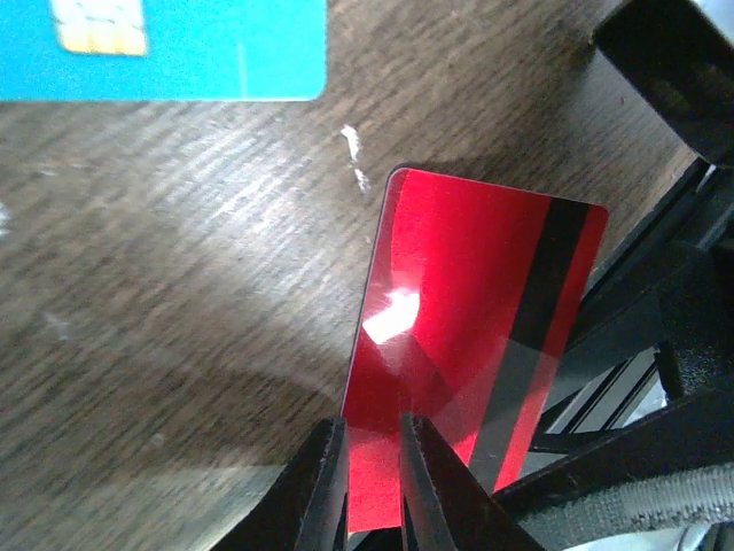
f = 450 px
I'm aiming for the teal VIP card seen at (64, 48): left or right from here?
Answer:
left
Estimate depth: the teal VIP card seen at (64, 48).
Answer:
1.9in
How far the fingers are from the credit card seen at (479, 270)?
Answer:
1.7in
camera view, up or down, to get the fingers pointed at the teal VIP card seen at (64, 48)
Answer:
up
